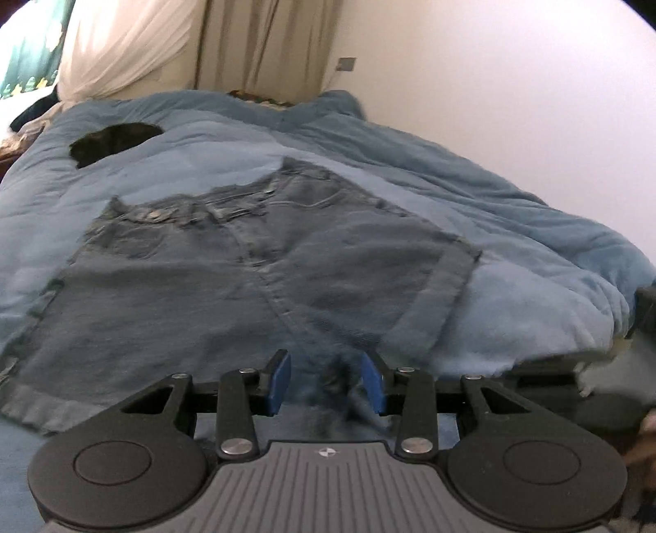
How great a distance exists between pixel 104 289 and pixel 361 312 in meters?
0.24

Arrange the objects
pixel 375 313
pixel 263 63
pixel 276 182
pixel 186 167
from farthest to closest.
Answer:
pixel 263 63 → pixel 186 167 → pixel 276 182 → pixel 375 313

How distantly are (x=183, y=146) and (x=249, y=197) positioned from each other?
470 mm

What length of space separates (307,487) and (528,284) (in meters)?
0.37

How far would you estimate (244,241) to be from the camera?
1.016 ft

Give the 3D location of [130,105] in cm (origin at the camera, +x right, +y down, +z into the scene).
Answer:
(-93.8, -85.1, 100.3)

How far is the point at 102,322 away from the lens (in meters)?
0.21

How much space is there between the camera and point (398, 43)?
1109mm

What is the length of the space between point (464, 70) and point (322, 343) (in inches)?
49.15

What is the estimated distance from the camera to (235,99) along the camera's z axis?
4.208ft

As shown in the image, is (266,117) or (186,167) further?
(266,117)

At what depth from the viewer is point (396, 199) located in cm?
49.3

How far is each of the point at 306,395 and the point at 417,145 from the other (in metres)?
1.05

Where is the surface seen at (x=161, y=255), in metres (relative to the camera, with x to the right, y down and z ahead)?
(-0.176, -0.034, 0.282)

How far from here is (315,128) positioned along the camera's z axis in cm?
127.3

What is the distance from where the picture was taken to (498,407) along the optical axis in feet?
0.27

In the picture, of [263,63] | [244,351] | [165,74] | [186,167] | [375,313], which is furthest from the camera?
[263,63]

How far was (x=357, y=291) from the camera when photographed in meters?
0.27

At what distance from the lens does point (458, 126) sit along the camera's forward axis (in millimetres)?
1006

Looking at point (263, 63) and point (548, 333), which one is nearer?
point (548, 333)

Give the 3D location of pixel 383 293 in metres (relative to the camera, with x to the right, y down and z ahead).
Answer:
(0.047, 0.006, 0.273)

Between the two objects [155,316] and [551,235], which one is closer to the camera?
[155,316]

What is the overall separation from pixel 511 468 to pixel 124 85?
1.94 metres
